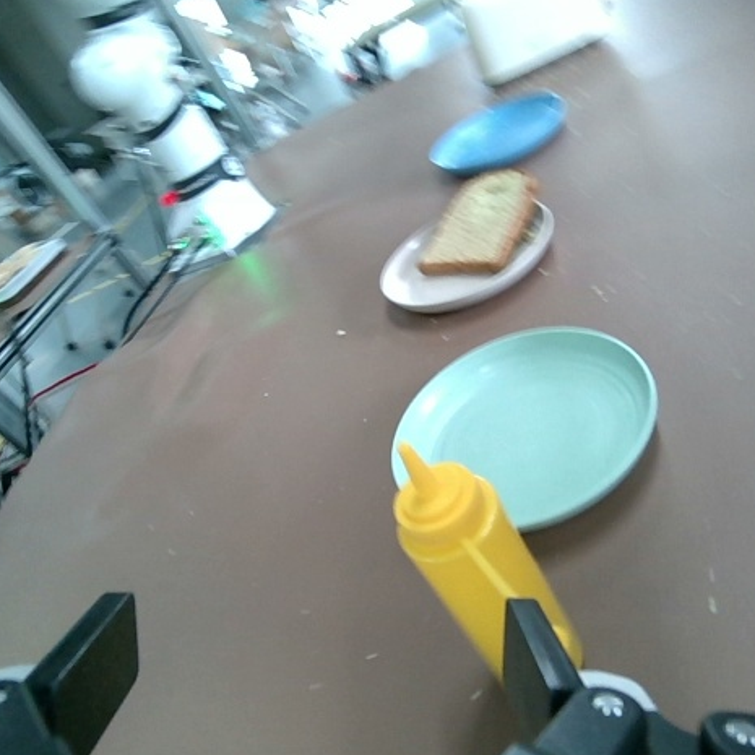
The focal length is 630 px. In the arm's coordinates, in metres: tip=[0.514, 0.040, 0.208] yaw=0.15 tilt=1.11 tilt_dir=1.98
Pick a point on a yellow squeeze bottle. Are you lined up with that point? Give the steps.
Yellow squeeze bottle: pixel (455, 533)
Spot straight below the gripper: below the image
Offset right in the image ≈ 0.018 m
Offset up in the image ≈ 0.069 m
Image right, in the arm's axes = (cos(yaw), sin(yaw)) = (cos(0.15), sin(0.15)) = (0.989, 0.149)
Image up, in the arm's axes = (-sin(yaw), cos(yaw)) = (-0.149, 0.989)
Move = offset right · image right + offset up · image up = 0.018 · (0.989, 0.149) + 0.069 · (-0.149, 0.989) = (0.008, 0.071) m
Goal = tip + move = (0.514, 0.040) + (0.008, 0.071) = (0.522, 0.111) m
Distance to move = √(0.008² + 0.071²) = 0.071 m
Lined up (within 0.02 m)? 0.071 ≥ 0.02, so no
